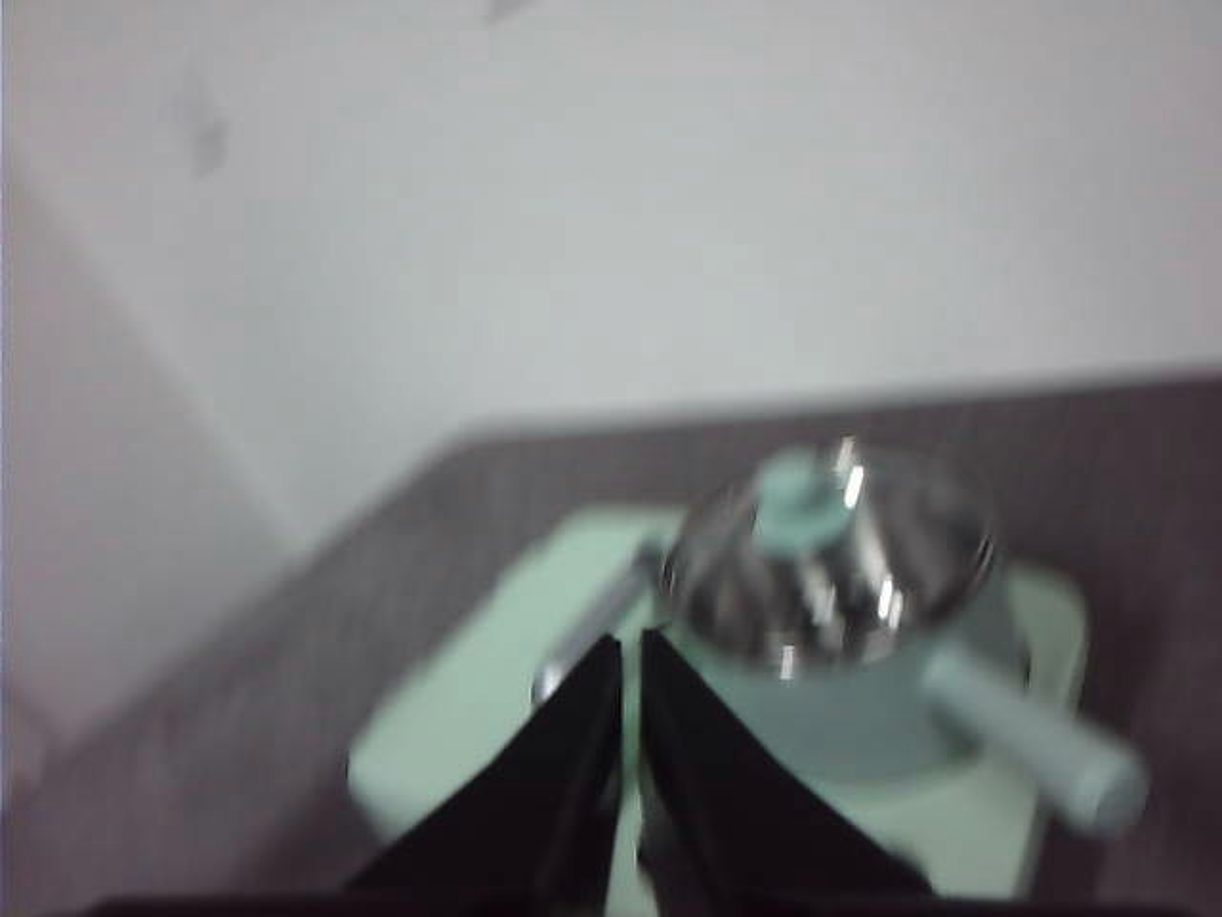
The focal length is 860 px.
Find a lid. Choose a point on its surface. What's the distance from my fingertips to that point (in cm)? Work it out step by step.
Where the fingertips would meet: pixel (633, 662), depth ≈ 12.3 cm
Lid: pixel (850, 545), depth ≈ 41.2 cm
Ahead = object depth - fingertip depth = 41.2 - 12.3 = 28.9 cm
Right of the fingertips ≈ 10.6 cm
Down from the fingertips ≈ 1.3 cm
Straight-line distance = sqrt(ahead^2 + right^2 + down^2) = sqrt(28.9^2 + 10.6^2 + 1.3^2) = 30.8 cm
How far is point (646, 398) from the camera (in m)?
0.980
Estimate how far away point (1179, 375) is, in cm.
67.2
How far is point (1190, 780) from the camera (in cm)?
39.7
